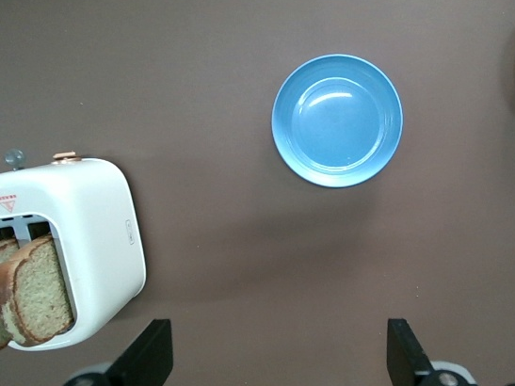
Query: Which direction, right or left, do you sweep the white toaster to get it closer to the gripper, as the camera sees it?
Result: right
Query: If the blue plate seen at (337, 118) were pushed sideways toward the image's middle, would it go right or left?
Result: left
Query: From the camera's view, which side of the gripper, left or right, is opposite the side the white toaster is on?
Result: right
Query: If the camera wanted to lean toward the blue plate seen at (337, 118), which way would it lean, left or right?
Result: right
